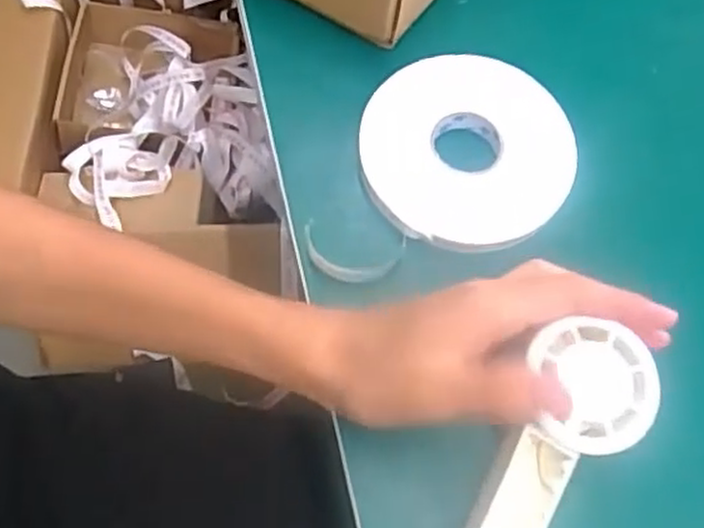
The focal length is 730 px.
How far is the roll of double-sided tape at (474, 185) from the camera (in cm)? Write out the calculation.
Endpoints: (357, 153), (577, 153)
Real size ≈ 12.6 cm
Size in the image = 577 − 357 = 220 px
Depth = focal length × real size ÷ size in the image = 730 × 12.6 ÷ 220 = 41.8 cm
